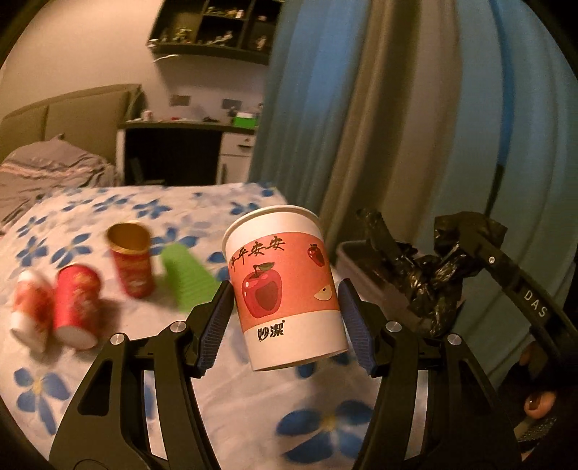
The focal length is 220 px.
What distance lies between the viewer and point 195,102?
1527mm

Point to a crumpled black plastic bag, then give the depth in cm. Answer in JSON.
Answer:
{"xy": [426, 282], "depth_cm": 16.7}

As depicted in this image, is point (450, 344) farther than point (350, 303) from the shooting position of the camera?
No

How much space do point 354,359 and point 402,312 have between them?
0.092 m

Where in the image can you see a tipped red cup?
[77,307]

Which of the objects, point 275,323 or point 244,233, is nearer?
point 275,323

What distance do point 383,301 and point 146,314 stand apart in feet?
1.040

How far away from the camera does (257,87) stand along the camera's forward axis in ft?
5.439

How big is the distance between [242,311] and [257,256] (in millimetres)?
29

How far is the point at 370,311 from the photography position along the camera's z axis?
0.085 meters

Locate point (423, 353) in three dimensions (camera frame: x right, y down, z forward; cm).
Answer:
(5.1, 4.6, 6.2)

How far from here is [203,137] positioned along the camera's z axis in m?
1.304

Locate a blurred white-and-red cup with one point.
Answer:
[28, 314]

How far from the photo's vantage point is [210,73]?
4.714ft

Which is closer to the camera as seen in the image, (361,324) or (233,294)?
(361,324)

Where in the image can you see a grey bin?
(352, 260)

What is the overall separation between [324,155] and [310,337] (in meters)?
0.616

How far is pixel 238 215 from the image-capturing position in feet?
1.686

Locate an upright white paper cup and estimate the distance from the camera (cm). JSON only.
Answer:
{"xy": [285, 289], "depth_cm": 9.9}

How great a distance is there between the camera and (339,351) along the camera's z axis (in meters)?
0.094

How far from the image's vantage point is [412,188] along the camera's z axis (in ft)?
1.474

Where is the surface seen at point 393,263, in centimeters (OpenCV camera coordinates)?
(9.8, 3.0, 18.3)

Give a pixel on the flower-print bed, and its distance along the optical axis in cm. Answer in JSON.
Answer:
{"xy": [108, 216], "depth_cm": 37.0}
